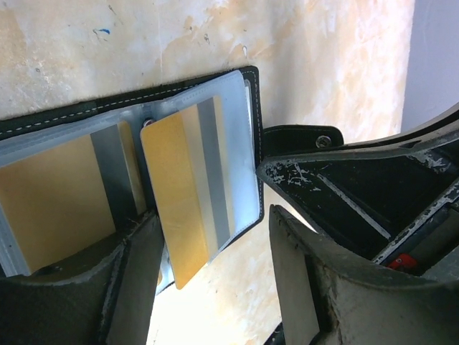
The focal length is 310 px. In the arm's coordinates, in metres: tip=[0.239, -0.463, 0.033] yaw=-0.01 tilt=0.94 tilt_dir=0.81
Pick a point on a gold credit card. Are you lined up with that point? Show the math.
Gold credit card: pixel (183, 139)
Spot straight below the gripper: (200, 207)
Error right in the picture ≈ -0.012 m
Error up in the picture ≈ 0.035 m
Picture right, in the arm's axes = (cos(yaw), sin(yaw)) = (cos(-0.01), sin(-0.01)) = (1.000, -0.010)
Picture up, in the arm's axes = (-sin(yaw), cos(yaw)) = (0.010, 1.000)
Move = error right × picture right + error up × picture up = -0.012 × (1.000, -0.010) + 0.035 × (0.010, 1.000) = (-0.012, 0.035) m
Goal = tip + move = (0.239, -0.463) + (-0.012, 0.035) = (0.227, -0.428) m
Distance to move = √((-0.012)² + 0.035²) = 0.037 m
Lined up (within 0.02 m)? 0.037 ≥ 0.02, so no
